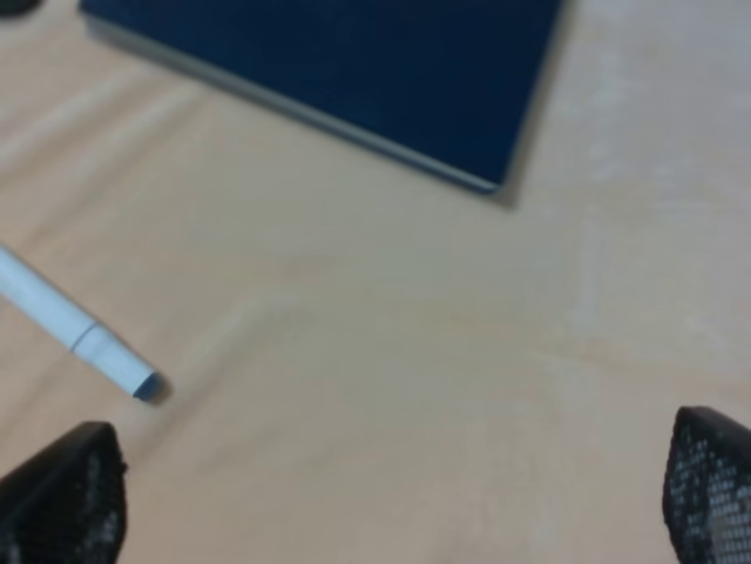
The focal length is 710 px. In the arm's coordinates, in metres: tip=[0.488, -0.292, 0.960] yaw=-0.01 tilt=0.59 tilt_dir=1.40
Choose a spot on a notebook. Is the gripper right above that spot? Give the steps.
Notebook: pixel (424, 81)
Going straight down, the gripper lands at: (319, 435)
Gap right in the picture: about 0.048 m
Gap up in the picture: about 0.169 m
Picture right, in the arm's axes = (cos(yaw), sin(yaw)) = (cos(-0.01), sin(-0.01)) = (1.000, -0.010)
Picture up, in the arm's axes = (-sin(yaw), cos(yaw)) = (0.010, 1.000)
Move = gap right * picture right + gap up * picture up = 0.048 * (1.000, -0.010) + 0.169 * (0.010, 1.000) = (0.050, 0.169) m
New position = tip + move = (0.488, -0.292) + (0.050, 0.169) = (0.538, -0.123) m
Length of the move = sqrt(0.050^2 + 0.169^2) = 0.176 m
Lined up (within 0.02 m)? 0.176 >= 0.02, so no
